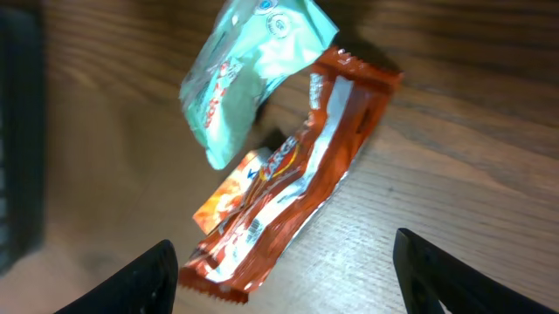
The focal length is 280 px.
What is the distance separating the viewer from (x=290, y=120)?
19.4cm

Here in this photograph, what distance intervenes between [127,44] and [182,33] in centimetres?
6.8

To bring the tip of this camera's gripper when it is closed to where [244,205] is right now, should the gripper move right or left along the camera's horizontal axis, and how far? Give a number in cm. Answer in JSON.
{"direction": "left", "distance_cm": 1.9}

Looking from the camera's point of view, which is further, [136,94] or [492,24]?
[136,94]

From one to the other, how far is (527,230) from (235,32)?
184 mm

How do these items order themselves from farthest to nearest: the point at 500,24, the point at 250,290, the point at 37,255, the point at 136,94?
the point at 37,255 > the point at 136,94 > the point at 250,290 > the point at 500,24

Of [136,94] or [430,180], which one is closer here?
[430,180]

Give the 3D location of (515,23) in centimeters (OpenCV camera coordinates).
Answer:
(11.4, -6.3, 13.4)

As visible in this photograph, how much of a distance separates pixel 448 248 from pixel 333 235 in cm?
6.8

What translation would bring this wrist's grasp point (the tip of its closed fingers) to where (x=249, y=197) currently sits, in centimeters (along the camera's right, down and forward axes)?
(-1.6, -1.0, 7.6)

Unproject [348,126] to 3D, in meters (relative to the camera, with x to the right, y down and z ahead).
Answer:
(0.037, -0.015, 0.147)

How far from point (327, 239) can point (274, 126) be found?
86mm

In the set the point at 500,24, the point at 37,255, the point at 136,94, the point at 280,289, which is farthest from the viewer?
the point at 37,255

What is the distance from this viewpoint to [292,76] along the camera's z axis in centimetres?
18.8

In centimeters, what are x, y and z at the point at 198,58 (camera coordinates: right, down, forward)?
(-5.1, -6.4, 18.5)

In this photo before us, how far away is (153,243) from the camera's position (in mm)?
280

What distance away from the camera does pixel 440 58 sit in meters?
0.150

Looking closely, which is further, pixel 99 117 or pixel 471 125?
pixel 99 117

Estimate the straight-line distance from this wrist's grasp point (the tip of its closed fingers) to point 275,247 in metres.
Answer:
0.071

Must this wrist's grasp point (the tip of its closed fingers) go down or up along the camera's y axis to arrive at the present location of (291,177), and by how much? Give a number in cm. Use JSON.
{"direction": "up", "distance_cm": 2.3}

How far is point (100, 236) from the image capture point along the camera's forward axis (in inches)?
12.63

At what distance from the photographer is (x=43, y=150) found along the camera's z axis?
13.79 inches

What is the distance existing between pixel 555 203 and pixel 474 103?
0.200ft

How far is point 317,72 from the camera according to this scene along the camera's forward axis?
152 mm

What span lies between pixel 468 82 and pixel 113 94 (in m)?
0.289

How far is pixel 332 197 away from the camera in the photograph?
0.188m

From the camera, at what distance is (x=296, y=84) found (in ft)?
0.617
